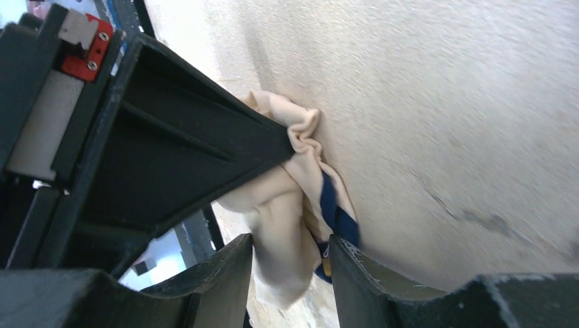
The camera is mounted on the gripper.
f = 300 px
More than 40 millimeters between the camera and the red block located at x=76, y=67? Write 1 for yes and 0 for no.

1

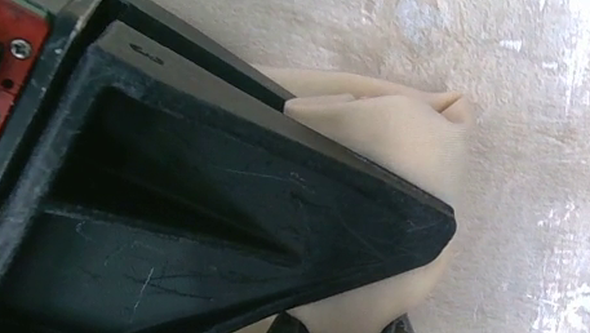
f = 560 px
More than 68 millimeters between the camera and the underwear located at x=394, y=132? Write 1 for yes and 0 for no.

1

